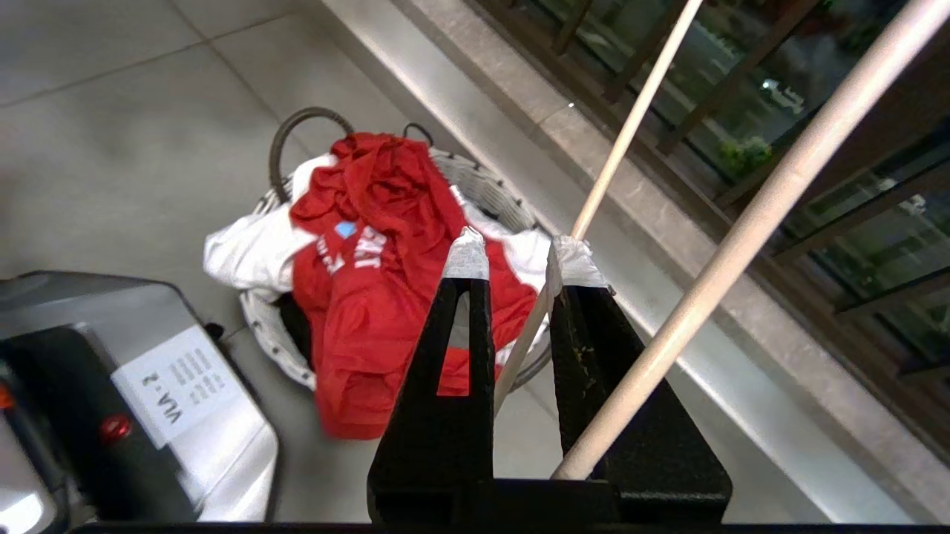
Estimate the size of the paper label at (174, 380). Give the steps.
True size ≈ 9.9 cm
Opposite edges: (154, 349), (201, 420)
Size in the image = √((201 - 154)² + (420 - 349)²) = 85 px
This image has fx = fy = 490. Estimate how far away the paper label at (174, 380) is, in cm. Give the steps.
Distance = focal length × true size / size in the image = 490 × 9.9 / 85 = 57.1 cm
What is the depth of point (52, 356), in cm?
52.2
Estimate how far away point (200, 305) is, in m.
0.81
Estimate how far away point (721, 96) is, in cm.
70.4
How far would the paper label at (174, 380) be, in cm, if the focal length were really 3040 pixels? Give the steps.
Distance = focal length × true size / size in the image = 3040 × 9.9 / 85 = 354.1 cm
